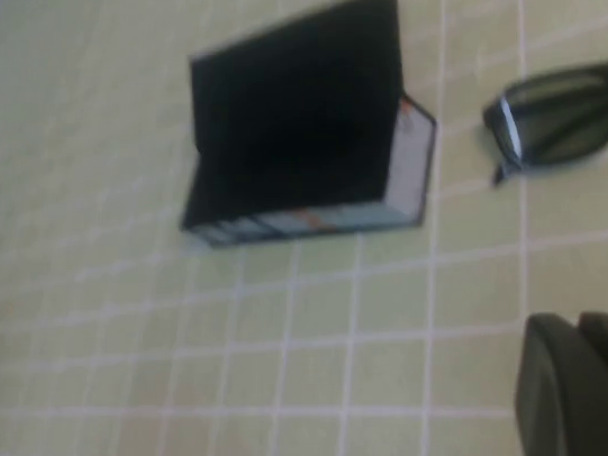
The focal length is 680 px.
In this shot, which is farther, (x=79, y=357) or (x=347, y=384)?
(x=79, y=357)

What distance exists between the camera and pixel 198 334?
543 millimetres

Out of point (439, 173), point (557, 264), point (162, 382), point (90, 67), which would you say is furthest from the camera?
point (90, 67)

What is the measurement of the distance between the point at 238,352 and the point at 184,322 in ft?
0.26

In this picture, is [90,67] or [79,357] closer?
[79,357]

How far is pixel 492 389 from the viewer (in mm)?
356

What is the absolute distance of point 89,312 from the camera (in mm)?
676

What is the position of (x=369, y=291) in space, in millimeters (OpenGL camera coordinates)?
(42, -41, -441)

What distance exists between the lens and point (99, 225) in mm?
739

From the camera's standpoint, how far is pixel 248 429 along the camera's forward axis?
18.34 inches

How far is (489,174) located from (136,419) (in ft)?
1.12

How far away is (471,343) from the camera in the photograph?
375mm

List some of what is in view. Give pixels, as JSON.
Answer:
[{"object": "glasses", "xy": [582, 107]}, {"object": "case", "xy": [297, 128]}]

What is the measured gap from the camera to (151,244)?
655 mm

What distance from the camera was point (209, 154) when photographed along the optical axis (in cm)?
48.0

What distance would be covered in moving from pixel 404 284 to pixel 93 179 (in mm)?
490

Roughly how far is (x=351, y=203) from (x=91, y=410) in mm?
347

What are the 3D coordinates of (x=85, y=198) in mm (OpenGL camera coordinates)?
(-249, 34, -788)
